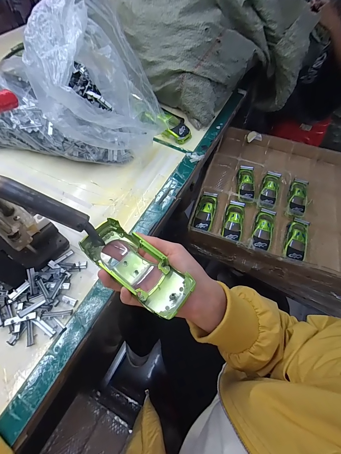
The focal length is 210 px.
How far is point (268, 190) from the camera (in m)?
0.636
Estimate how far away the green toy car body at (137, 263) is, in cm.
24.2
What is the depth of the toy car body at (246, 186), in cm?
66.5
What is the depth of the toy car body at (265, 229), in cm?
57.9
